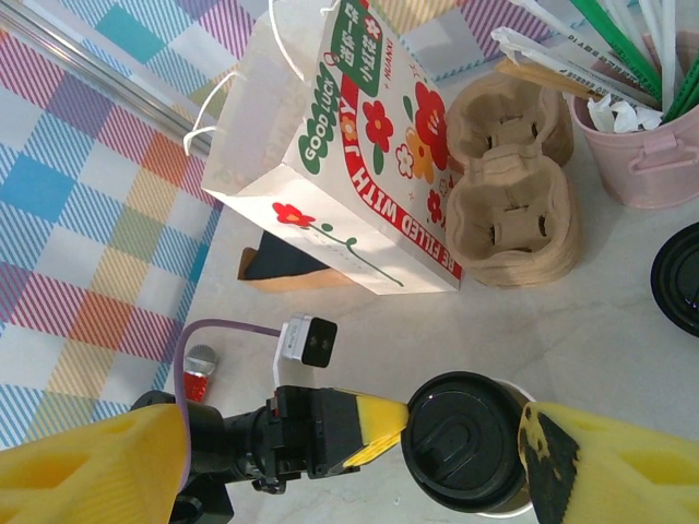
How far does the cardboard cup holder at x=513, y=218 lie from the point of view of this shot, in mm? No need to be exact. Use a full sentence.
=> Looking through the camera, the cardboard cup holder at x=513, y=218 is about 408 mm away.
